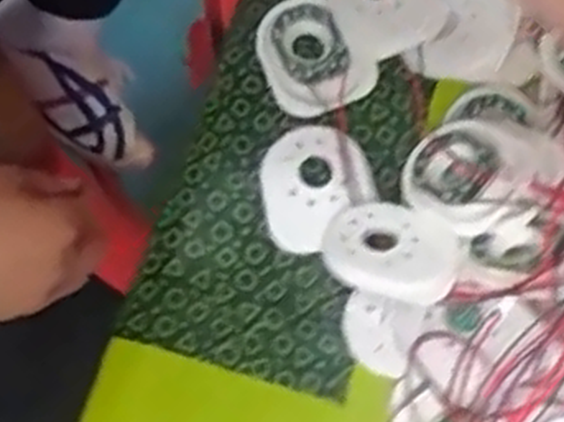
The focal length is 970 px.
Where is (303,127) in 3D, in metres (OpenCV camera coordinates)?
(0.010, -0.038, 0.436)

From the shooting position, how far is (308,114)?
443mm

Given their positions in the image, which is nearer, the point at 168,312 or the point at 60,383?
the point at 168,312

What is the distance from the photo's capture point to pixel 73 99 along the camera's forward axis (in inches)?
39.90

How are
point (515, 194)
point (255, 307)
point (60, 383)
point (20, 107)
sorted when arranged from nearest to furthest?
point (515, 194), point (255, 307), point (60, 383), point (20, 107)

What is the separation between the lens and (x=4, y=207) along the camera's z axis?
55.3 centimetres

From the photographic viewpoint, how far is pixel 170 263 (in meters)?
0.426

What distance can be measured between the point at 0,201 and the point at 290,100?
0.656 feet

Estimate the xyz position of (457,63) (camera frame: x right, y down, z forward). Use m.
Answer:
(0.079, -0.066, 0.431)

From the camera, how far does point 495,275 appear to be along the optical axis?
1.246 feet

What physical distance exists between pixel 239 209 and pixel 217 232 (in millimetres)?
14

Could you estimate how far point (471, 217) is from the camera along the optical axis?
0.394 meters

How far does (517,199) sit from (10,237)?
302 mm

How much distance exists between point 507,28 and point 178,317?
0.626 feet

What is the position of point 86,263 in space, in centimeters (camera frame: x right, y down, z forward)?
(-12.0, 3.2, 60.4)

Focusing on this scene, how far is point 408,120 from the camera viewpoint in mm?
443

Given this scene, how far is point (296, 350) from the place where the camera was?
1.357 feet

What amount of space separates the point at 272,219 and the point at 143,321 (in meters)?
0.070

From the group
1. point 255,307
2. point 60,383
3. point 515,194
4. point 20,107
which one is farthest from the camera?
point 20,107

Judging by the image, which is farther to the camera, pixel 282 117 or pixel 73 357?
pixel 73 357

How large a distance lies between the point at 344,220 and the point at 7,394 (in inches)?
13.52

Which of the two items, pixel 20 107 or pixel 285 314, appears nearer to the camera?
pixel 285 314

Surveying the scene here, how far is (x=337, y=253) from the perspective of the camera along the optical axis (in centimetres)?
39.6
